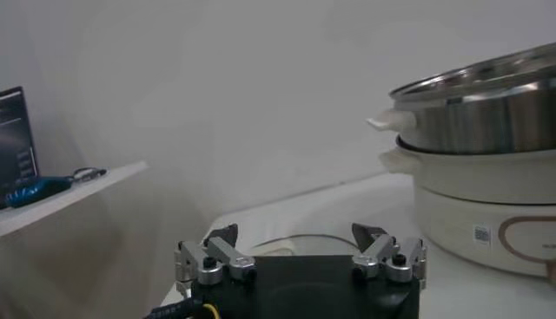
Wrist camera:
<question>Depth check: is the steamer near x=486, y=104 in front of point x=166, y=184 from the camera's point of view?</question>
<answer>Yes</answer>
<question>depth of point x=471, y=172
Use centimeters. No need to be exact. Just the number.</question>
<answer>30</answer>
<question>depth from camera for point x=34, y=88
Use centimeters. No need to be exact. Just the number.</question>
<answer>76</answer>
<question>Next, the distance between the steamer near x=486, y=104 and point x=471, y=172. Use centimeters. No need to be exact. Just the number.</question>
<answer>7</answer>
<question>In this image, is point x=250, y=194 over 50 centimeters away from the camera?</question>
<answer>Yes</answer>
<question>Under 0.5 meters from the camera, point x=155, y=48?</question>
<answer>No</answer>
